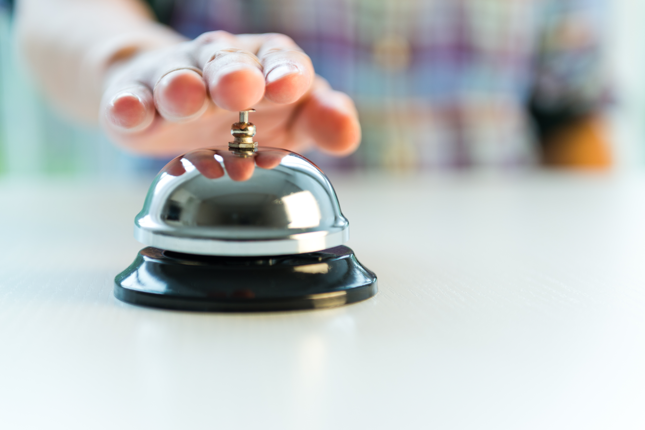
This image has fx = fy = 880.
| the chrome bell dome at (240,202) aperture needed | 0.064 m |
| physical length of the black bell base at (246,281) | 0.084 m |
| the chrome bell dome at (240,202) → the black bell base at (246,281) length | 0.026 m |
